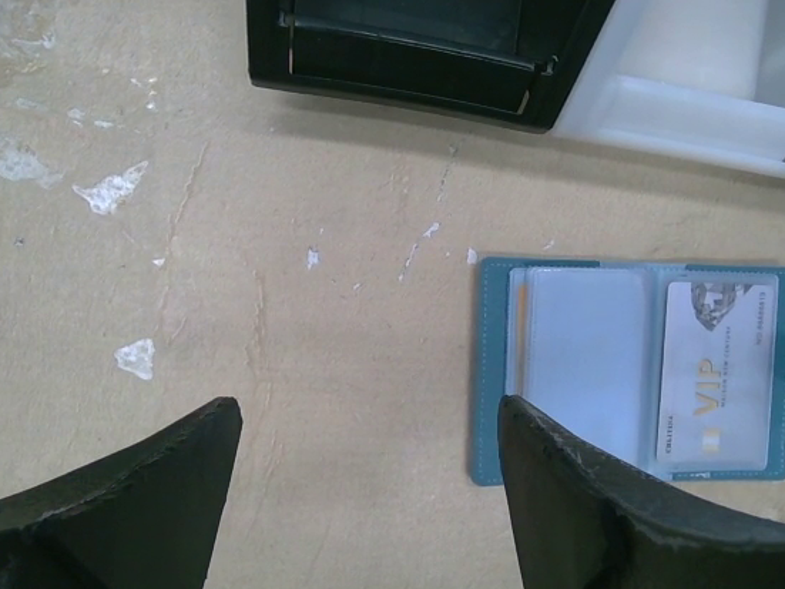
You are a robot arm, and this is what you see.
### Please estimate the real-world length of the grey-white credit card at 721,324, taking its longest visible dimension. Answer in centimeters.
9.0

### What is the distance between the camera and the grey-white credit card at 721,324 (centimeters)?
25.9

